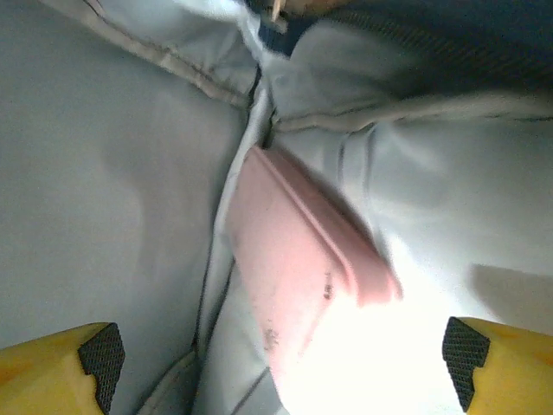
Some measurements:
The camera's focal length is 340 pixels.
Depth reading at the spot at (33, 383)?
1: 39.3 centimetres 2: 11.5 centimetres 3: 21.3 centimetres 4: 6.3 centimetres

4

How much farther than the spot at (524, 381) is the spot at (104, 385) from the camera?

2.1 centimetres.

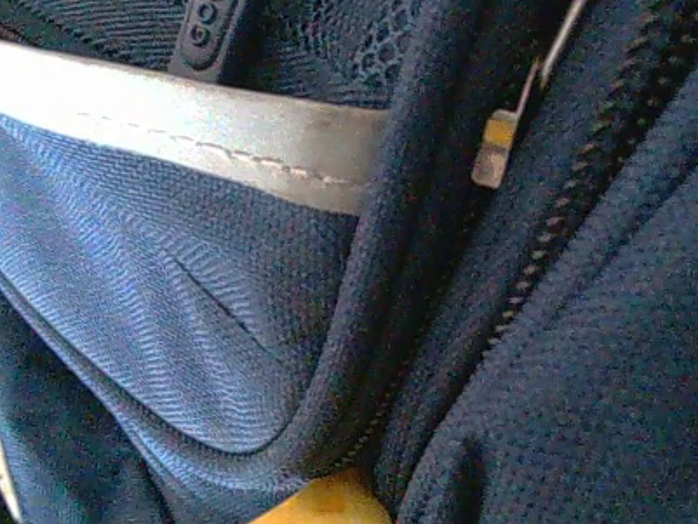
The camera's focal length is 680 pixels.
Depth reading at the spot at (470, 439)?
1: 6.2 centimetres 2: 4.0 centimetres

1

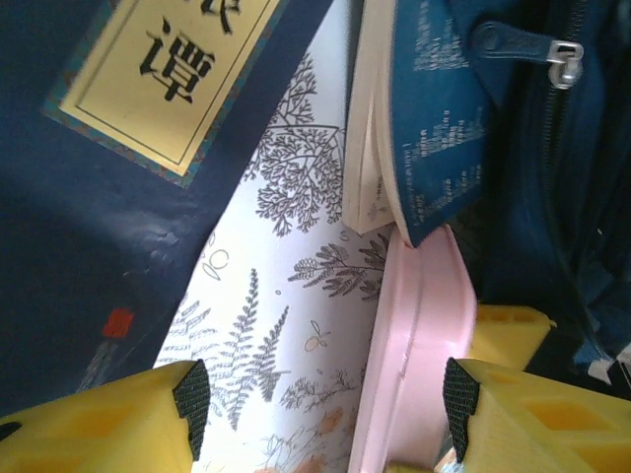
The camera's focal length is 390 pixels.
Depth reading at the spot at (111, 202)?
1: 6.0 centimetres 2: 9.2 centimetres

2

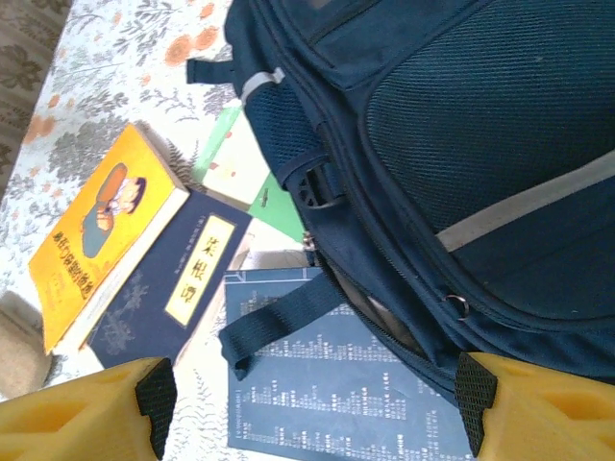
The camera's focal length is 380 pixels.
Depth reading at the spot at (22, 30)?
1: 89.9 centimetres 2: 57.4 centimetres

2

